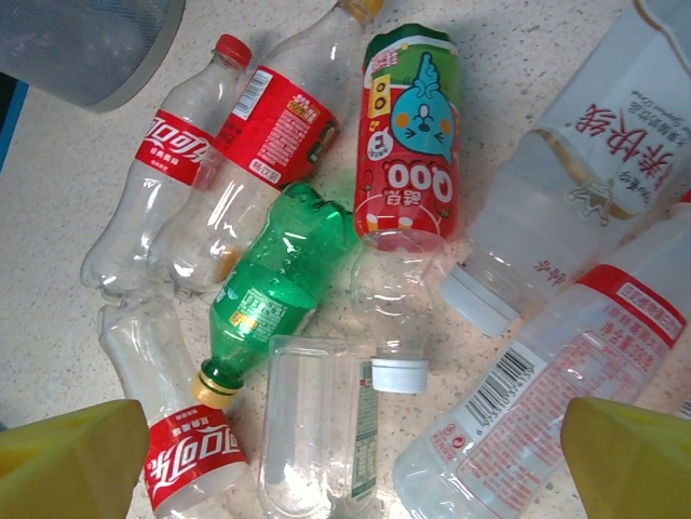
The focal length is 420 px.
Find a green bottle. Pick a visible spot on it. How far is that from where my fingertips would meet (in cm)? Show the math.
Where the fingertips would meet: at (353, 421), depth: about 9.3 cm
Green bottle: at (272, 292), depth: about 25.7 cm
Ahead = object depth - fingertip depth = 25.7 - 9.3 = 16.4 cm
Right of the fingertips: about -4.6 cm
Down from the fingertips: about -1.7 cm
Total distance = sqrt(ahead^2 + right^2 + down^2) = sqrt(16.4^2 + (-4.6)^2 + (-1.7)^2) = 17.1 cm
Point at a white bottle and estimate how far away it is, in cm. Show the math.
Pixel: (584, 175)
Edge pixels: (536, 126), (644, 214)
Size in the image = sqrt((644 - 536)^2 + (214 - 126)^2) = 139 px
Physical size: about 6.1 cm
Distance = focal length * physical size / size in the image = 420 * 6.1 / 139 = 18.4 cm
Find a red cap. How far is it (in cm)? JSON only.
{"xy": [229, 45], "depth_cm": 34.9}
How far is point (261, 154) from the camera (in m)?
0.28
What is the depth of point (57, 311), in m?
0.46
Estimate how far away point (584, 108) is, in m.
0.18
